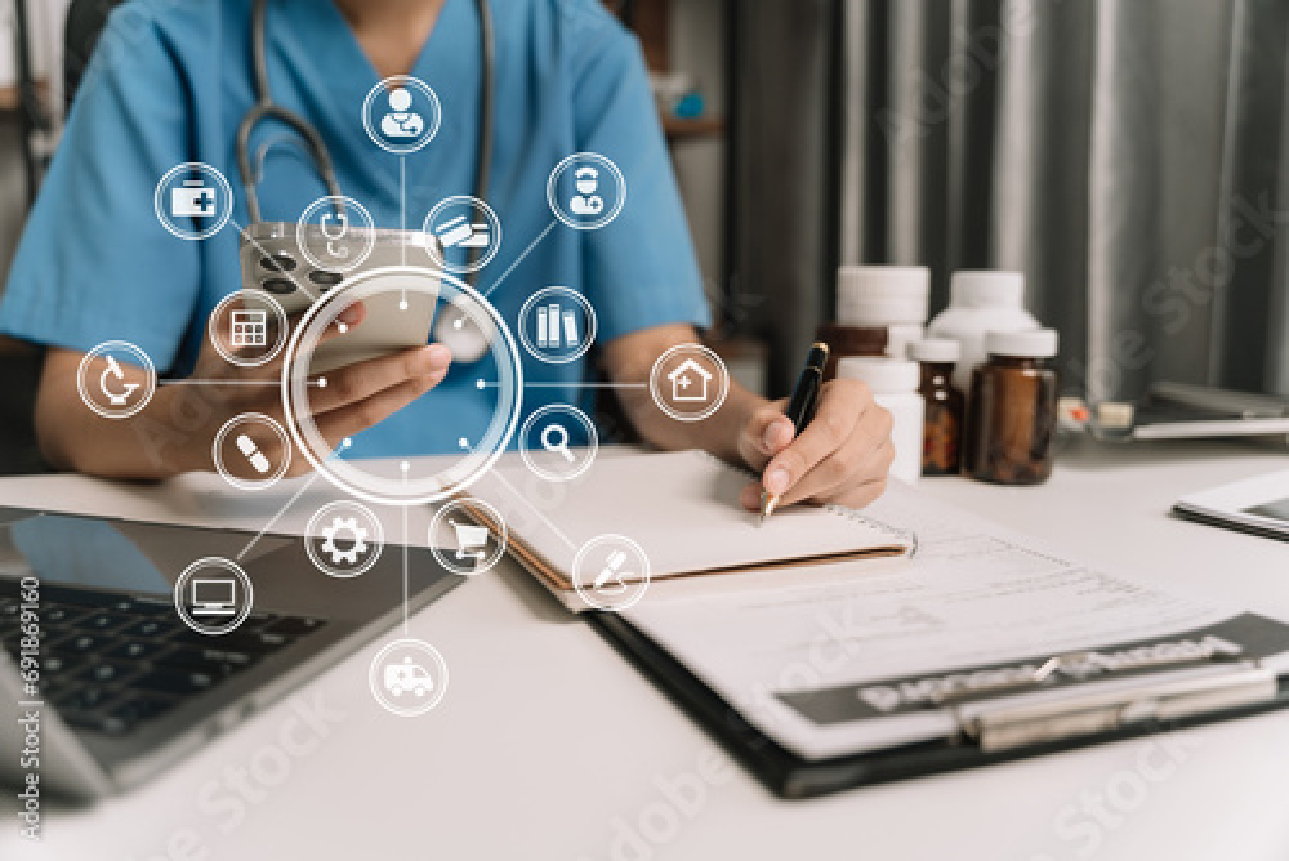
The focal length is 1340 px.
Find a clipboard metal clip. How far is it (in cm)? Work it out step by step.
Pixel: (1107, 702)
Edge pixels: (955, 717), (1272, 671)
Span in the image = √((1272 − 955)² + (717 − 671)²) = 320 px
Actual span ≈ 12.0 cm
Depth = focal length × actual span / span in the image = 1340 × 12.0 / 320 = 50.2 cm
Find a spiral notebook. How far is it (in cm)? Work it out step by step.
Pixel: (668, 522)
Edge pixels: (473, 496), (911, 537)
Span in the image = √((911 − 473)² + (537 − 496)²) = 440 px
Actual span ≈ 22.4 cm
Depth = focal length × actual span / span in the image = 1340 × 22.4 / 440 = 68.2 cm
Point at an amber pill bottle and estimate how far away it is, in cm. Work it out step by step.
Pixel: (1011, 411)
Edge pixels: (1001, 483), (1024, 333)
Span in the image = √((1024 − 1001)² + (483 − 333)²) = 152 px
Actual span ≈ 9.8 cm
Depth = focal length × actual span / span in the image = 1340 × 9.8 / 152 = 86.4 cm
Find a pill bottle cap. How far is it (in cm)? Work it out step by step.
Pixel: (882, 372)
Edge pixels: (839, 367), (919, 380)
Span in the image = √((919 − 839)² + (380 − 367)²) = 81 px
Actual span ≈ 5.1 cm
Depth = focal length × actual span / span in the image = 1340 × 5.1 / 81 = 84.4 cm
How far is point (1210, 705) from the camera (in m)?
0.52
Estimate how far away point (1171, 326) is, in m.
1.19
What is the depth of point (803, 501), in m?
0.73
